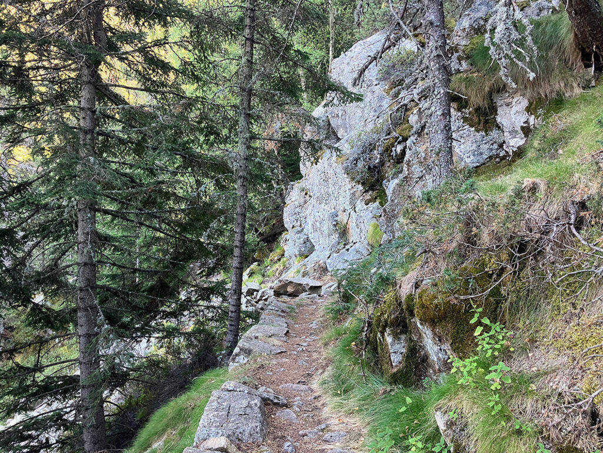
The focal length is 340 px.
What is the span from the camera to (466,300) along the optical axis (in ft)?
10.3

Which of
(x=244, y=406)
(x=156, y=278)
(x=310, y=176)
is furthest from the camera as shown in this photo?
(x=310, y=176)

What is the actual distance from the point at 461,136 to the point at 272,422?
277 inches

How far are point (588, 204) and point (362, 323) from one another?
3.50m

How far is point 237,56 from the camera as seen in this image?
8.78 m

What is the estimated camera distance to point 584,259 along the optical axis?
252cm

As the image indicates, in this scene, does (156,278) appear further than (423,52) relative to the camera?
Yes

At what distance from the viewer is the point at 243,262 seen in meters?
8.21

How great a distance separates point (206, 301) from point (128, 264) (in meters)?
2.26

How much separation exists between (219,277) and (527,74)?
1899 centimetres

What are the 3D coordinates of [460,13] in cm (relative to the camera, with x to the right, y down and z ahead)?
(406, -543, 860)

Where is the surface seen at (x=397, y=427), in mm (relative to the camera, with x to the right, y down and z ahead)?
(898, 1870, 3133)

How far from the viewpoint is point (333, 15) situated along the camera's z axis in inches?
261

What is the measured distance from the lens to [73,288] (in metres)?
7.22

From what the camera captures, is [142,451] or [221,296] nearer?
[142,451]

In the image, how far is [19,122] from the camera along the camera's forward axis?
6727 mm

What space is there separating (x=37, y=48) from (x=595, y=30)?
9.66 metres

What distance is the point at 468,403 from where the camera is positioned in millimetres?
2527

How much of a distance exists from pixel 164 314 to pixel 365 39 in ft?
42.9

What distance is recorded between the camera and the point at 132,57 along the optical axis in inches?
301

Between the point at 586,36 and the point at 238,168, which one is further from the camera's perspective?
the point at 238,168

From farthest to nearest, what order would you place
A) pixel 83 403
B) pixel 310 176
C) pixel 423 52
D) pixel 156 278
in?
pixel 310 176, pixel 156 278, pixel 83 403, pixel 423 52

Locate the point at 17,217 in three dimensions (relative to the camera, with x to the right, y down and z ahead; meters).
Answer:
(-5.87, -0.19, 6.95)
